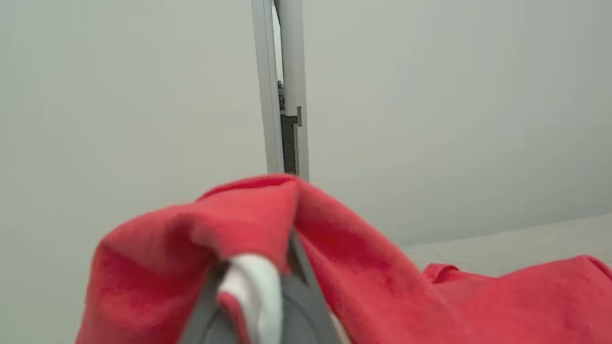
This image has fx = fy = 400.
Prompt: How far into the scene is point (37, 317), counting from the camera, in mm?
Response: about 615 mm

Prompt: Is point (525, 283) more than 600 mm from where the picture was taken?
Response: no

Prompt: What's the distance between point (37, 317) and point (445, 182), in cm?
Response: about 78.8 cm

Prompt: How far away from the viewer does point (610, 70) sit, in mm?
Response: about 806 mm

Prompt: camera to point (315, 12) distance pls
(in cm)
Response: about 63.1 cm

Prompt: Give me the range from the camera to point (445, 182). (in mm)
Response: about 788 mm

